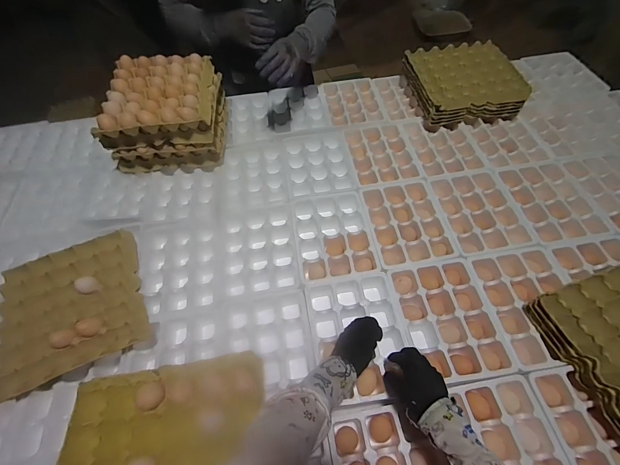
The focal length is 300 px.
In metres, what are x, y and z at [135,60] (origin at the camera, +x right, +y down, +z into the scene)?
(-0.494, -0.487, 0.861)

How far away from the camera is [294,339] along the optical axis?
637 mm

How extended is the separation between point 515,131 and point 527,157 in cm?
11.8

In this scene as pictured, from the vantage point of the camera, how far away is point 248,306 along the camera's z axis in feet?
2.176

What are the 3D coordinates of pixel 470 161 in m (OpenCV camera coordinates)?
(0.455, -0.203, 0.864)

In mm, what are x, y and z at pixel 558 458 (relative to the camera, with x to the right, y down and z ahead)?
(409, 373, 501)

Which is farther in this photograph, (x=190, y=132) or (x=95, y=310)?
(x=190, y=132)

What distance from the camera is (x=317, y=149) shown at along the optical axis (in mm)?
911

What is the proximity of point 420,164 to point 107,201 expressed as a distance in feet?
2.889

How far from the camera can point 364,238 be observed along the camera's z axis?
73.5cm

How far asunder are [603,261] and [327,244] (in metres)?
0.621

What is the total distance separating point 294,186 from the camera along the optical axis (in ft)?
2.744

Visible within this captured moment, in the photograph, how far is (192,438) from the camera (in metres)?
0.468

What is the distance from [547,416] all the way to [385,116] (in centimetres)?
83.6

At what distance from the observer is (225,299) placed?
2.199 feet

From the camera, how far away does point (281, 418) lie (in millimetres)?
364

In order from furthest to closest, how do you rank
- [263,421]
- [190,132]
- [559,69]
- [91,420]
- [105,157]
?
[559,69]
[105,157]
[190,132]
[91,420]
[263,421]

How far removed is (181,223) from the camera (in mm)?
791

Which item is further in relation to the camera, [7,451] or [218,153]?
[218,153]

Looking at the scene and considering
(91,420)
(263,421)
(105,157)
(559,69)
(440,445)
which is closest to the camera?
(263,421)

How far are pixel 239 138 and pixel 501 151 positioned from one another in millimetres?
775

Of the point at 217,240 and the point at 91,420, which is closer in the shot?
the point at 91,420

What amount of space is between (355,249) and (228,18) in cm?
73.2
